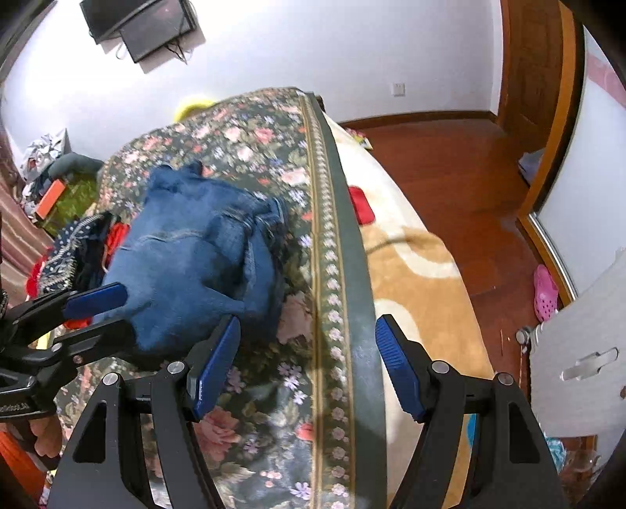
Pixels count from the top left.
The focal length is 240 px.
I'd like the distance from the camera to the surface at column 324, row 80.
111.7 cm
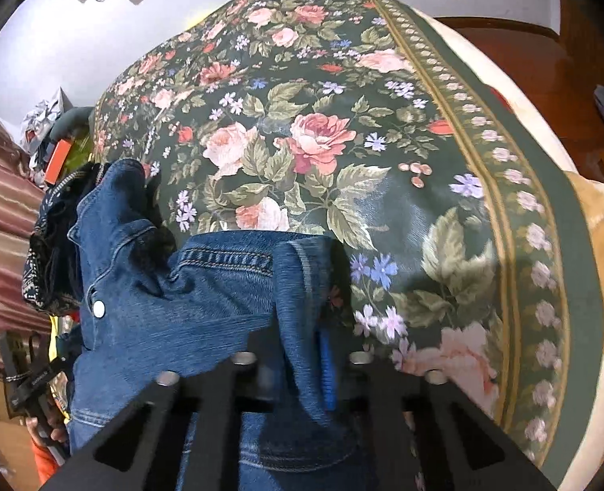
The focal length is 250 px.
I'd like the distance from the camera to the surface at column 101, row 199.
14.9 cm
